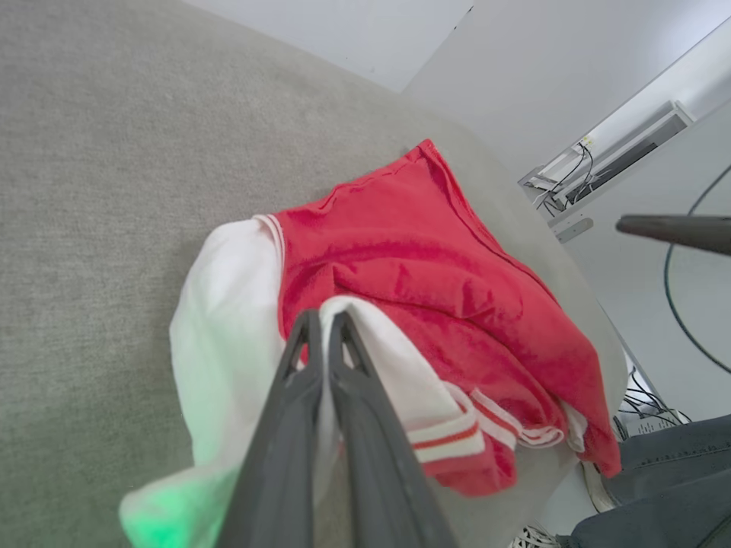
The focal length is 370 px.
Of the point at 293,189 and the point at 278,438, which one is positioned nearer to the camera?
the point at 278,438

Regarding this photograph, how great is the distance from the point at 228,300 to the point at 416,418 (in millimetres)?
78

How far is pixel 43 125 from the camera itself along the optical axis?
150 millimetres

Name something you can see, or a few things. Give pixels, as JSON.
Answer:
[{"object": "leg", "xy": [715, 465]}]

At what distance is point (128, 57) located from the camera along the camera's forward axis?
201 millimetres

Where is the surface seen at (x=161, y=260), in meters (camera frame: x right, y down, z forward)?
(-0.090, -0.006, 0.157)

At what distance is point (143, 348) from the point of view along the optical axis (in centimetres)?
13.9

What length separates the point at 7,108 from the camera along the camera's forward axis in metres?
0.143

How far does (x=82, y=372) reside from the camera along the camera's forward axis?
0.402ft

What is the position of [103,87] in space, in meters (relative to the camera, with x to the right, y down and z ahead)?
(-0.138, -0.099, 0.179)

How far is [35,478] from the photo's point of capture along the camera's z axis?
105 millimetres

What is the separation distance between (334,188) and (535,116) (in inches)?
42.59

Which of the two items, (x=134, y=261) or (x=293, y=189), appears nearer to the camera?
(x=134, y=261)

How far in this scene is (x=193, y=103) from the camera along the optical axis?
214 mm

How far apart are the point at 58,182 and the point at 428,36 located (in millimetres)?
702

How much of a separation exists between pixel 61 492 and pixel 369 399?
0.373 feet

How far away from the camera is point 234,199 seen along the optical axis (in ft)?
0.646

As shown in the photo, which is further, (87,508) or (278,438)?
(87,508)
